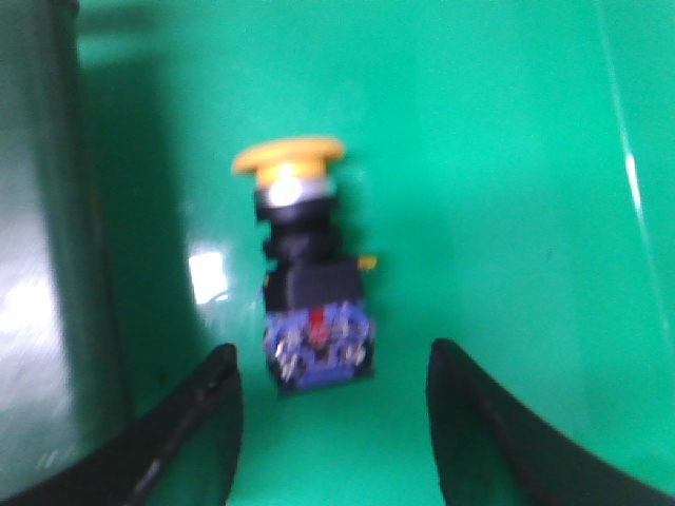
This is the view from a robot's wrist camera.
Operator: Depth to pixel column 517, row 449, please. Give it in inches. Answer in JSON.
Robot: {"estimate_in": 2.9}
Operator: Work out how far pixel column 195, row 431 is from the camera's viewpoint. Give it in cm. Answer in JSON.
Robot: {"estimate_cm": 8.0}
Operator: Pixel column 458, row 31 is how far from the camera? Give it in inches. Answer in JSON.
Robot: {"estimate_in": 8.7}
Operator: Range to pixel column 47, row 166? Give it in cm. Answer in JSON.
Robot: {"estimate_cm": 13.0}
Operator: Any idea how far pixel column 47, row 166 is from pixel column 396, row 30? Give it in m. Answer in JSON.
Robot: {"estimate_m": 0.146}
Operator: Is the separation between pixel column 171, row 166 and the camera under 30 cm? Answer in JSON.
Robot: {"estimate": true}
